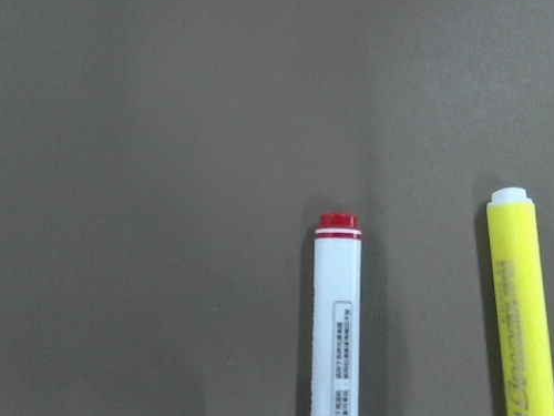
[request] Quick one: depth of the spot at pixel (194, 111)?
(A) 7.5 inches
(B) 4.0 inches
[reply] (A) 7.5 inches
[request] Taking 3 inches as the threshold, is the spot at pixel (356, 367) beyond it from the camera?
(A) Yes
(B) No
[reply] (A) Yes
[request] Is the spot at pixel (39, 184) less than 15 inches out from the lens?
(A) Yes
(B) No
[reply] (A) Yes
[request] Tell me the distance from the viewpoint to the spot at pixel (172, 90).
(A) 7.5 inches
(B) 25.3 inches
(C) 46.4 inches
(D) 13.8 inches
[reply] (A) 7.5 inches
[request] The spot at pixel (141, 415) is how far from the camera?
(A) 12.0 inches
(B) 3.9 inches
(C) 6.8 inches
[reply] (C) 6.8 inches
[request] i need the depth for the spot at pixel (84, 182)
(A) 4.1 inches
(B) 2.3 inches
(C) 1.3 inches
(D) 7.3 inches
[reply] (D) 7.3 inches
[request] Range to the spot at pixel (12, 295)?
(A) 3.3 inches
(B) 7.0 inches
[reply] (B) 7.0 inches
